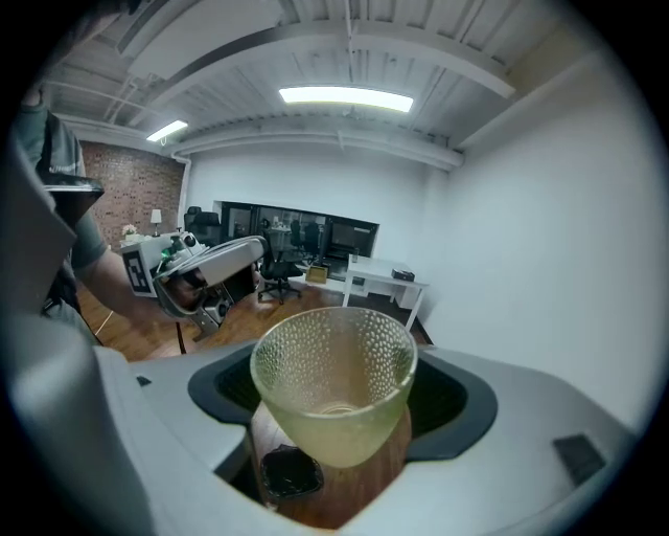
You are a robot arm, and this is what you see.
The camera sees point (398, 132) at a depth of 5.6 feet.
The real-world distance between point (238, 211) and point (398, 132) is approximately 9.8 feet.
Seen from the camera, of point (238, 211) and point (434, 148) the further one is point (238, 211).
